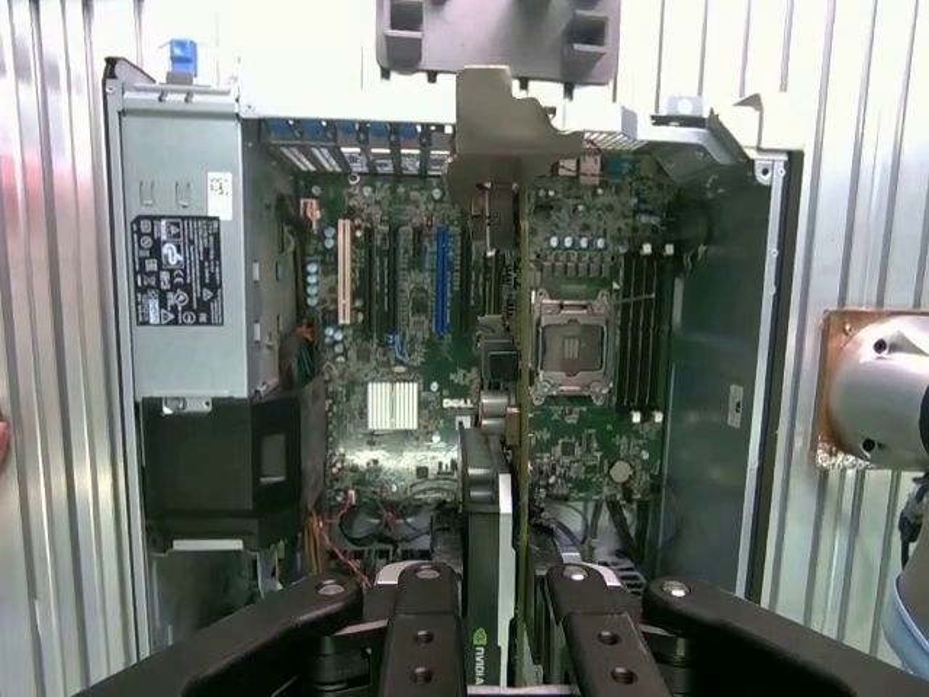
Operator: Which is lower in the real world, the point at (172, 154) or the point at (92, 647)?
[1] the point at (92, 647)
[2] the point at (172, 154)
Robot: [1] the point at (92, 647)
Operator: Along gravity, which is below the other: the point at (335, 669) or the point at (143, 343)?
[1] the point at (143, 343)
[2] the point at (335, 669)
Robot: [1] the point at (143, 343)
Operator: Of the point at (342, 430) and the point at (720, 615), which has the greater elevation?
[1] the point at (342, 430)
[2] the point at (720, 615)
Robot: [2] the point at (720, 615)
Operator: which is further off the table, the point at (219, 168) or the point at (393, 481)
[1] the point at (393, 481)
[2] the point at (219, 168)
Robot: [2] the point at (219, 168)
